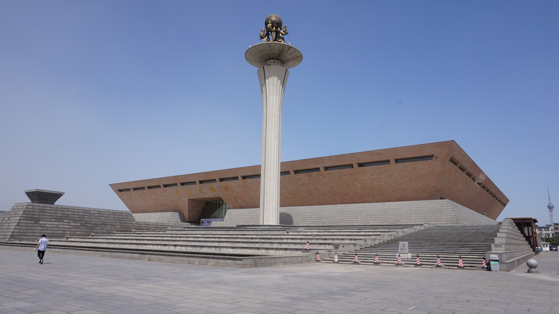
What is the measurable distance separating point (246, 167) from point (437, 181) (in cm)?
2139

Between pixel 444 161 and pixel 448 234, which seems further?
pixel 444 161

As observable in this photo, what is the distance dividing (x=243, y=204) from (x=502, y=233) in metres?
33.4

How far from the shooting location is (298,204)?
4206 centimetres

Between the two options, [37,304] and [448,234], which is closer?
[37,304]

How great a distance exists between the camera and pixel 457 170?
114 ft

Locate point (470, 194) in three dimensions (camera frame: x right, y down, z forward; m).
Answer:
(22.06, 4.28, 40.88)

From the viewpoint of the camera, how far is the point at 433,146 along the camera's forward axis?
31.6 metres

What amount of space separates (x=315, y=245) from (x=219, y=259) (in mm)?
7991

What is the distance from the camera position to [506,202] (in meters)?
61.0

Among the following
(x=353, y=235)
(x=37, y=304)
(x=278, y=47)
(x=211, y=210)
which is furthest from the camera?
(x=211, y=210)

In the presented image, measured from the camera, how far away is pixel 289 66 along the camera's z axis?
33.5 m

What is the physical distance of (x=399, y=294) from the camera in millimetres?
7676

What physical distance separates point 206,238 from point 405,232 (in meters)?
14.1

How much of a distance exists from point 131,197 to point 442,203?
4747cm

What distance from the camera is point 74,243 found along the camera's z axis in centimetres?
2641

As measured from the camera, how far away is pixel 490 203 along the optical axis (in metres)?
51.6

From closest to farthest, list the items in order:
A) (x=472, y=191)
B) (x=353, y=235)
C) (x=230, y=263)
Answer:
(x=230, y=263), (x=353, y=235), (x=472, y=191)

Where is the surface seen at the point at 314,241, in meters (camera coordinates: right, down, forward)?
(2.04, 4.91, 20.56)

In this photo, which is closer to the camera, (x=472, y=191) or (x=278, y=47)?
(x=278, y=47)

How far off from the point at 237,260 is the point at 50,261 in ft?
27.0

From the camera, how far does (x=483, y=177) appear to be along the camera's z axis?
4184 cm

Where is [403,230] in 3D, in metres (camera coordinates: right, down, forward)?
(8.60, 5.07, 24.55)
